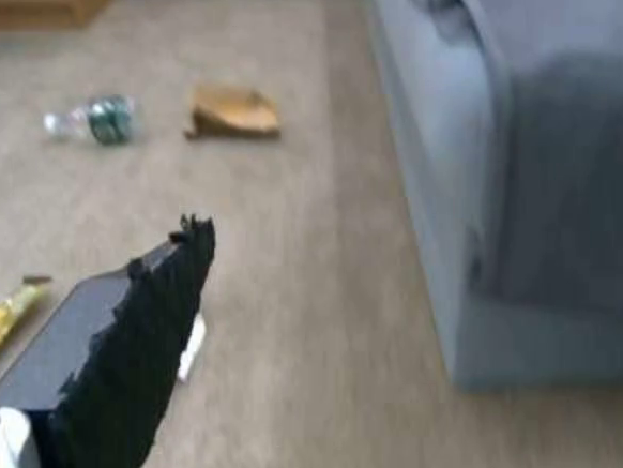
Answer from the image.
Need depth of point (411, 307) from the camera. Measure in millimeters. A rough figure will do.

Approx. 685 millimetres

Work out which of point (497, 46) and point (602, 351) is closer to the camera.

Point (497, 46)

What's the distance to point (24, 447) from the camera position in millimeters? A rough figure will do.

Approx. 60 millimetres

